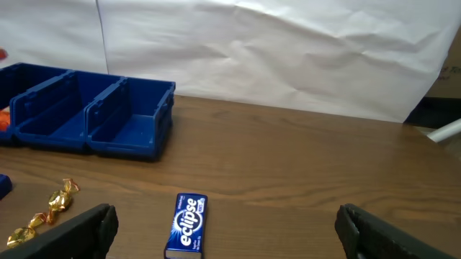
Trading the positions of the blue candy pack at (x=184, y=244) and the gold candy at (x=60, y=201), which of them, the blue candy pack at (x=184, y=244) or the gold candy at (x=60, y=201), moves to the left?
The blue candy pack.

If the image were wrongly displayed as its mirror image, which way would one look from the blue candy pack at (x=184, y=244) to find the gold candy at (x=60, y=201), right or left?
Right.

